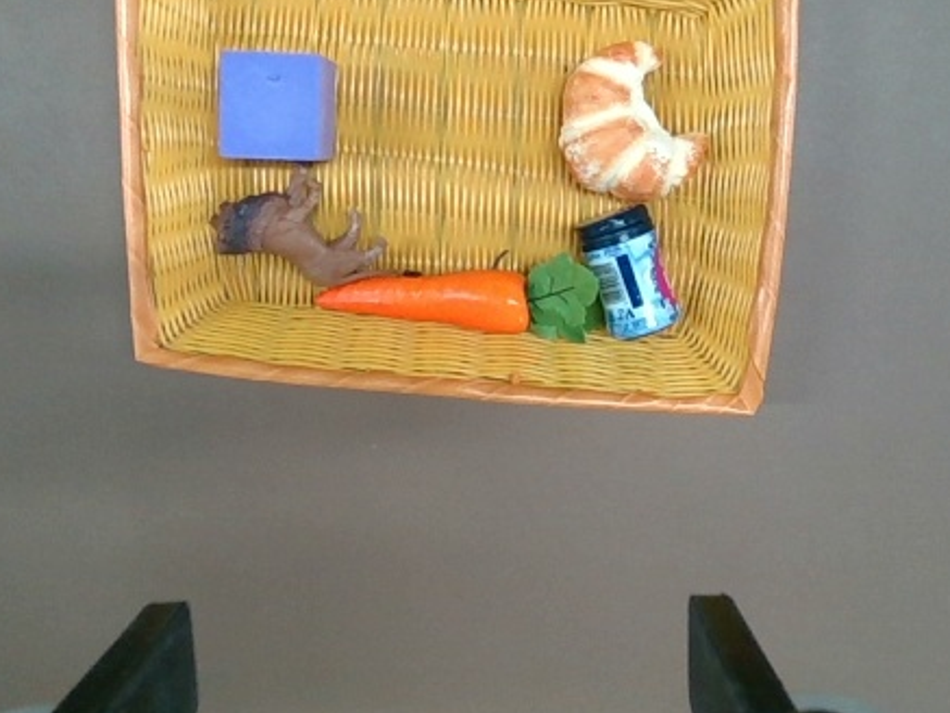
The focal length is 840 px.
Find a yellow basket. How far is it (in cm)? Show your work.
Location: (455, 16)
Edge pixels: (123, 128), (787, 172)
Size in pixels = √((787 - 123)² + (172 - 128)²) = 665 px
Physical size ≈ 39.3 cm
Distance = focal length × physical size / size in pixels = 840 × 39.3 / 665 = 49.6 cm
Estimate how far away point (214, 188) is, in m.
0.559
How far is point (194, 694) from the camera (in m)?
0.148
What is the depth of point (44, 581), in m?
0.613
